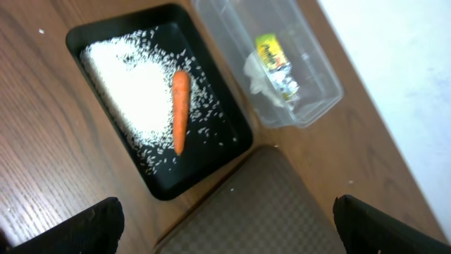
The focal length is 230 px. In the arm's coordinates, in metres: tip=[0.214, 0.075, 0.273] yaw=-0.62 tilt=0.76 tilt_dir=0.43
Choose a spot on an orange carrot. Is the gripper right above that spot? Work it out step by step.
Orange carrot: at (180, 109)
Where the gripper would land: (148, 180)
Offset right in the image ~ 0.039 m
Offset up in the image ~ 0.108 m
Image right, in the arm's axes = (cos(yaw), sin(yaw)) = (cos(-0.62), sin(-0.62)) = (0.814, -0.581)
Image up, in the arm's axes = (-sin(yaw), cos(yaw)) = (0.581, 0.814)
Move = offset right * image right + offset up * image up = 0.039 * (0.814, -0.581) + 0.108 * (0.581, 0.814) = (0.094, 0.065) m
Goal = tip + move = (0.214, 0.075) + (0.094, 0.065) = (0.308, 0.140) m
Distance to move = sqrt(0.094**2 + 0.065**2) = 0.114 m
Lined up (within 0.02 m)? 0.114 >= 0.02, so no
